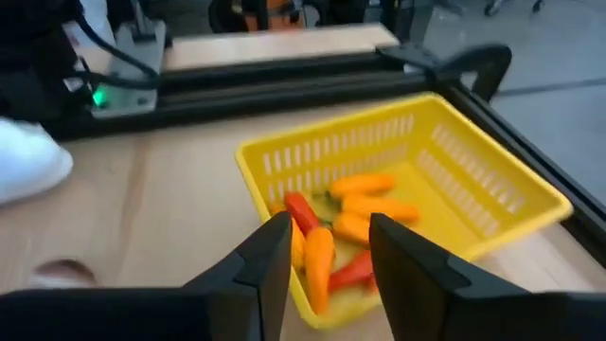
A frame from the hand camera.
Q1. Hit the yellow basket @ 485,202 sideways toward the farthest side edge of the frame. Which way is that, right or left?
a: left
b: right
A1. a

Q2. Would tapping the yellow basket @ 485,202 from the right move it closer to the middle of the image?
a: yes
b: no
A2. a

